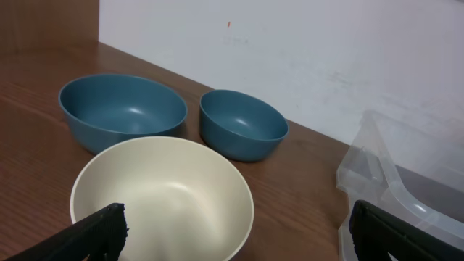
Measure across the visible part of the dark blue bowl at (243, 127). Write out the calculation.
True span ≈ 15.8 cm
Opposite edges: (200, 107), (277, 145)
Span in pixels = √((277 − 200)² + (145 − 107)²) = 86 px
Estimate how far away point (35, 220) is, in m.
0.232
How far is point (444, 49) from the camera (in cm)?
47.4
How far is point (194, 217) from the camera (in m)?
0.280
